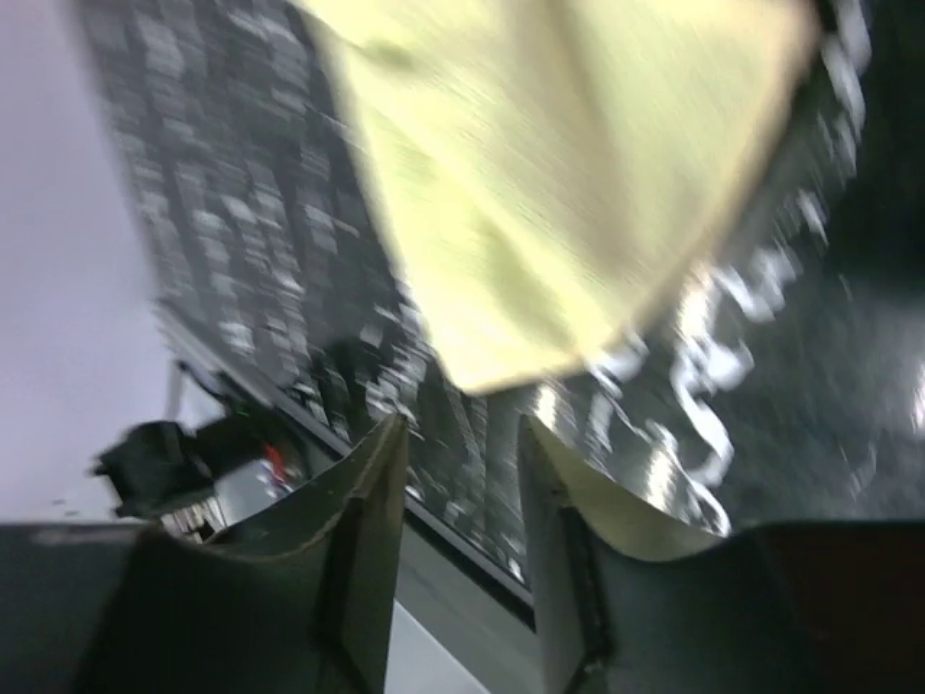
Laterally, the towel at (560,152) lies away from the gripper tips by 35mm right.
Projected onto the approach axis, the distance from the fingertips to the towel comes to 105mm.
